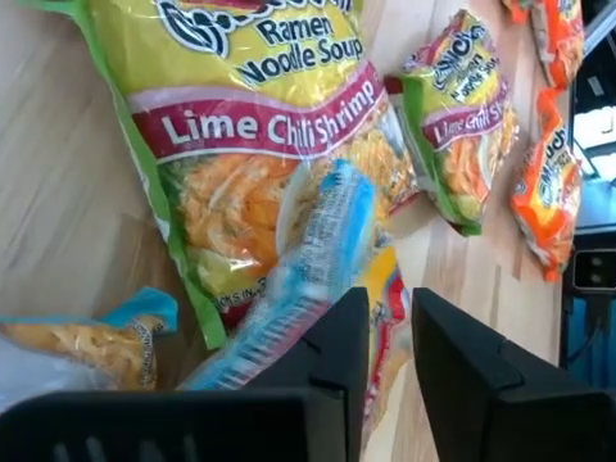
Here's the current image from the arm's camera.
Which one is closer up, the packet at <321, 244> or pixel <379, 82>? packet at <321, 244>
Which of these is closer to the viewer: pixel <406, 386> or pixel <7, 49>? pixel <7, 49>
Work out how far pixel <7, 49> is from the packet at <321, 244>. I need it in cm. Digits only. 11.0
